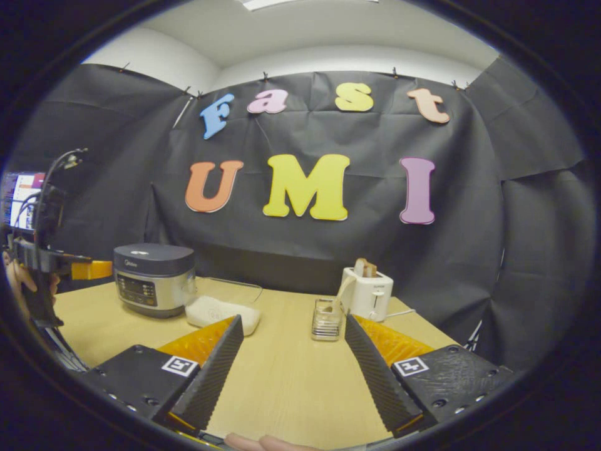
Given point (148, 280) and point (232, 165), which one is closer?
point (148, 280)

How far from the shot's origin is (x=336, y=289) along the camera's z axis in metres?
0.809

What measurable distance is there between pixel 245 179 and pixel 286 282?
0.561m

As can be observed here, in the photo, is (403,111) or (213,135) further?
(213,135)

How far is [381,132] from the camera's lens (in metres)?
0.806

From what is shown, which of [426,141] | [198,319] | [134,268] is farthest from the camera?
[426,141]

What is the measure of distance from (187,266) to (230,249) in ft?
1.241

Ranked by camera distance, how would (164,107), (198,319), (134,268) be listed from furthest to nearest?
(164,107), (198,319), (134,268)

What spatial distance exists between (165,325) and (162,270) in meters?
0.182

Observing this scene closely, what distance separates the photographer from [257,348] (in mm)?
389

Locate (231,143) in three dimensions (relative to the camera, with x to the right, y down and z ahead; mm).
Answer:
(-360, -510, 986)

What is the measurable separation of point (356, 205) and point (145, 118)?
4.279 feet

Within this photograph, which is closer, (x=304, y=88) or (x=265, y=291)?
(x=265, y=291)

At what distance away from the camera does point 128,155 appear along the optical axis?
78.5cm

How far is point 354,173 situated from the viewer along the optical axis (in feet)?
2.642

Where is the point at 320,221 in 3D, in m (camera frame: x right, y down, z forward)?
(0.082, -0.020, 0.818)

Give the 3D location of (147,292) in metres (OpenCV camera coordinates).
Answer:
(-0.390, 0.183, 0.391)

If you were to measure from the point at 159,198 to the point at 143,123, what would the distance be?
563 mm

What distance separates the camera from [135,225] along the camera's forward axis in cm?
82.7

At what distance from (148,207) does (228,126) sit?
0.691m

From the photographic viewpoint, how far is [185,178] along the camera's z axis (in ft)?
3.259

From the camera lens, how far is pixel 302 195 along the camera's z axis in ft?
2.775

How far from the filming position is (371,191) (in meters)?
0.777
